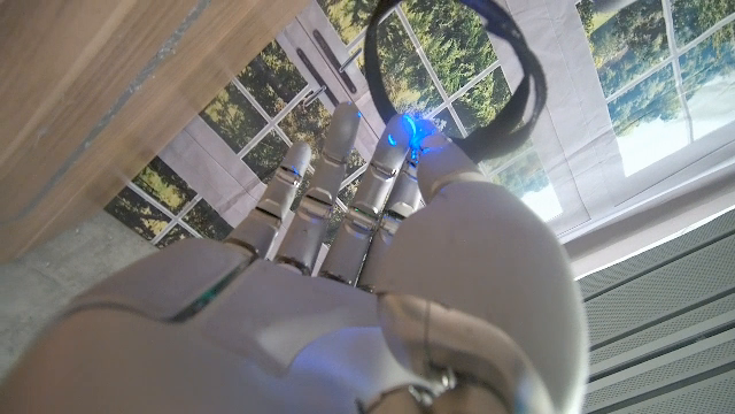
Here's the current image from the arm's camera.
Camera distance of point 264,305 in cm?
Roughly 6.2 cm.
Compute the depth of point 656,346 in camera coordinates. Give it in cm.
Roughly 100.6 cm.
Point 565,204 — depth in cm?
Roughly 63.6 cm.
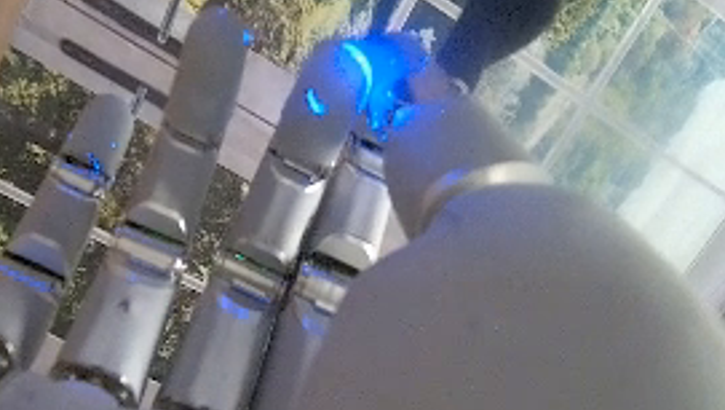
Camera distance of point 333,221 in cm?
Roughly 12.8 cm.
Compute the depth of point 349,194 in camera coordinates. Give it in cm.
Roughly 13.0 cm.
Point 584,84 — depth in cm?
Roughly 60.5 cm.
